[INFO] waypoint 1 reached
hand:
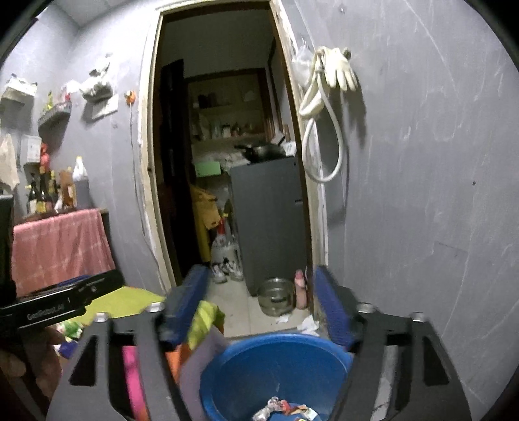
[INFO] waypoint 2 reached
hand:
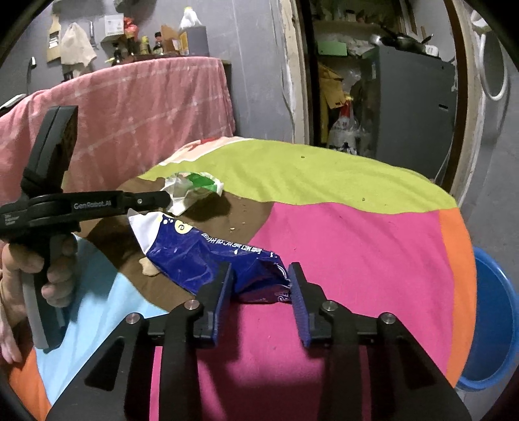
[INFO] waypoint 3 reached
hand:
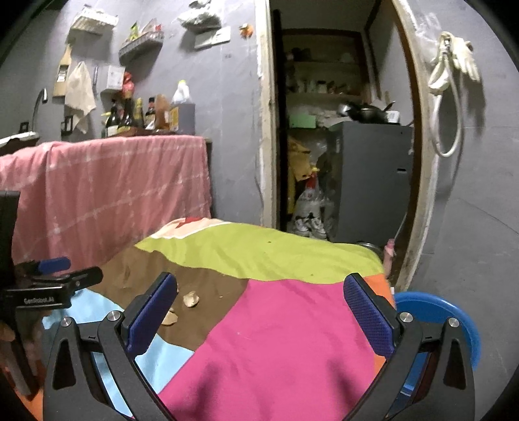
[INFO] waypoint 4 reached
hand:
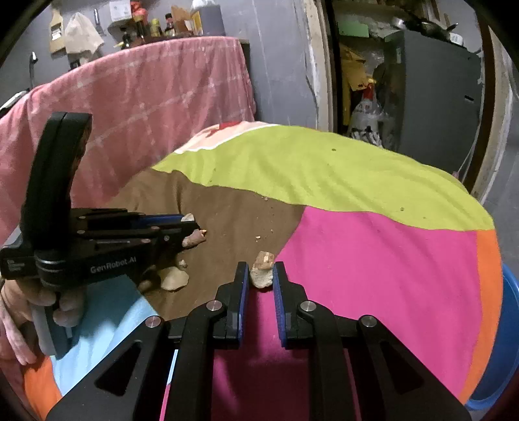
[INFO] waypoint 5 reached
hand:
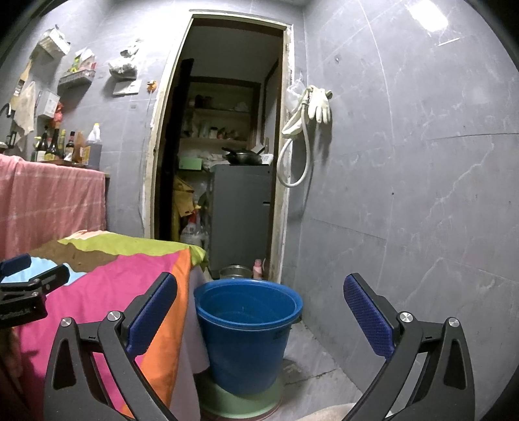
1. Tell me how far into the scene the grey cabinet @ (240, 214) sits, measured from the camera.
140.9 centimetres.
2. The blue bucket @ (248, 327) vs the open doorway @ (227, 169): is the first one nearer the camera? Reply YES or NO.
YES.
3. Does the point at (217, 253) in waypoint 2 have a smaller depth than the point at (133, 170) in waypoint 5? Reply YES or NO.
YES.
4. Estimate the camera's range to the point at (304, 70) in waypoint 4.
50.5 centimetres.
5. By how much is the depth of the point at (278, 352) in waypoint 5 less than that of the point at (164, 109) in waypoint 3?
26.2 centimetres.
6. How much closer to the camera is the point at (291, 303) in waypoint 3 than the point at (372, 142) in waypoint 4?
94.8 centimetres.
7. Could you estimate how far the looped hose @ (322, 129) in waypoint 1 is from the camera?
75.6 centimetres.
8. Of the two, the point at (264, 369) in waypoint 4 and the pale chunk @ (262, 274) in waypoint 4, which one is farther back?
The pale chunk @ (262, 274) in waypoint 4.
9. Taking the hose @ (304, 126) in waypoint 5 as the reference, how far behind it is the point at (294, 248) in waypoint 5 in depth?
22.9 centimetres.
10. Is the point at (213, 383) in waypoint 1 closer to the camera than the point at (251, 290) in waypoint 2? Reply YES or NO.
NO.
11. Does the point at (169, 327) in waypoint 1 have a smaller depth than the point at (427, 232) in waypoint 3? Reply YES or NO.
YES.
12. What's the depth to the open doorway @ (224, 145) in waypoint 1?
198.5 centimetres.
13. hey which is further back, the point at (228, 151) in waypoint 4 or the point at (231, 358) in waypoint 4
The point at (228, 151) in waypoint 4.
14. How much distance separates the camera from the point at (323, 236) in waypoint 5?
87.4 centimetres.
